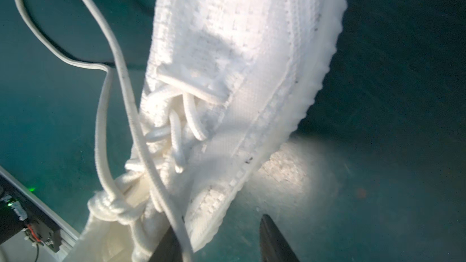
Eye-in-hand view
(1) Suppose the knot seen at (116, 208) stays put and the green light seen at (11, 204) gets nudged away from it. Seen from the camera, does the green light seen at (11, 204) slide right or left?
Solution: left
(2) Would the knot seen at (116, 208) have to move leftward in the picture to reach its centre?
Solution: no
